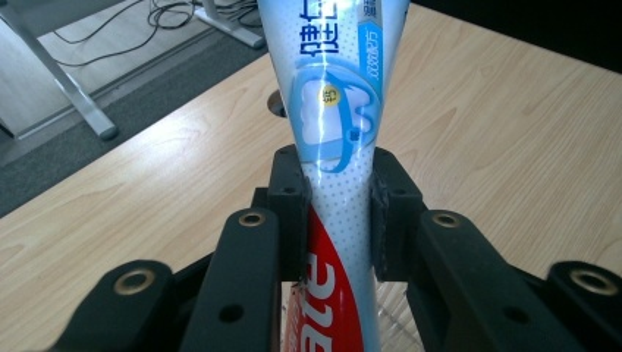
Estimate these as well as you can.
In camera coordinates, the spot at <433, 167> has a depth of 27.1 cm.
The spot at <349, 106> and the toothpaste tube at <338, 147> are 1.2 cm apart.
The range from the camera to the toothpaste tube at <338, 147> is 8.8 cm.
